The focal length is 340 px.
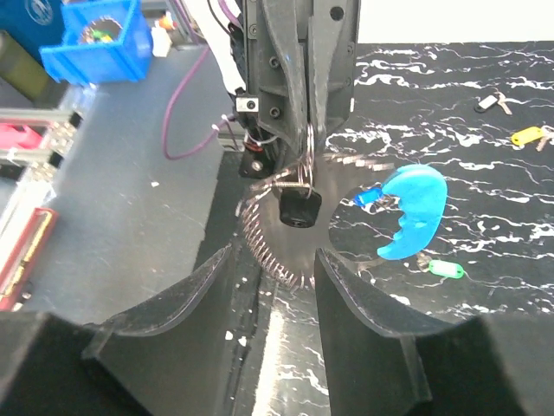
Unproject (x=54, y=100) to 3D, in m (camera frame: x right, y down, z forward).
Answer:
(-1.368, -0.676, 2.056)

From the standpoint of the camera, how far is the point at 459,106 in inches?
24.39

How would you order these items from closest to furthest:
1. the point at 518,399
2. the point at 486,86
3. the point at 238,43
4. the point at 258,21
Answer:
the point at 518,399 → the point at 258,21 → the point at 238,43 → the point at 486,86

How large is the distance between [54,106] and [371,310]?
2499mm

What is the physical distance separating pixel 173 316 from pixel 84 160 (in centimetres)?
78.7

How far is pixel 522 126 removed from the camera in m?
0.581

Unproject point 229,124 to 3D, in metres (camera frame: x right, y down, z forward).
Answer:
(-0.098, -0.178, 0.696)

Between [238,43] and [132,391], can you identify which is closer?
[132,391]

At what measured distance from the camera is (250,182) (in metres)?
0.637

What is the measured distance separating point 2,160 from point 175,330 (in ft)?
3.053

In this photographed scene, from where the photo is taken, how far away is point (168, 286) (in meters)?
0.582

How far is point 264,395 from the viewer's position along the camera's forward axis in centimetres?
48.8

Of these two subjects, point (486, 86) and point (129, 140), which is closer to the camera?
point (486, 86)

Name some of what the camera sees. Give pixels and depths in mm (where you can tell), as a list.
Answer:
- bright blue curved band (412,212)
- blue key (369,197): 576 mm
- pale key (488,103): 606 mm
- green key (443,269): 507 mm
- grey coiled chain (264,248)
- yellow key (525,136): 568 mm

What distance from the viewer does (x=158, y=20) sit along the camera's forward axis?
873 mm

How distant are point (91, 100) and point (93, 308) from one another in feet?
1.671

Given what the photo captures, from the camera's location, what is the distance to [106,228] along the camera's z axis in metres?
0.656

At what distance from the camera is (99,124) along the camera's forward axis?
77.6 centimetres
